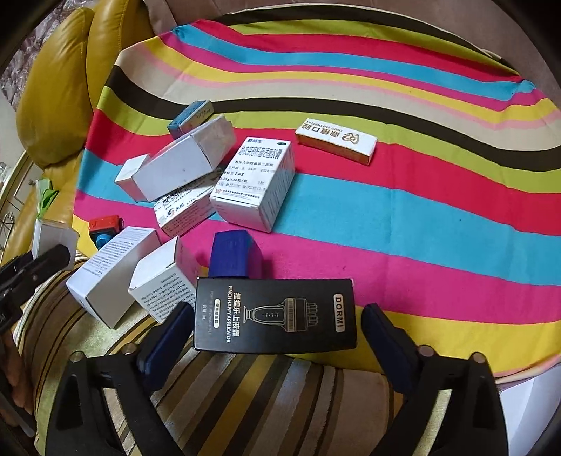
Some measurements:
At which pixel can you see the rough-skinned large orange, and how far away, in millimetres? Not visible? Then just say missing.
missing
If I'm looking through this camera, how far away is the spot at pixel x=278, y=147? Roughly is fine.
Close to 156 millimeters.
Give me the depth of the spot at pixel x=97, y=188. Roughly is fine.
The camera is 251 millimeters from the spot at pixel x=97, y=188.
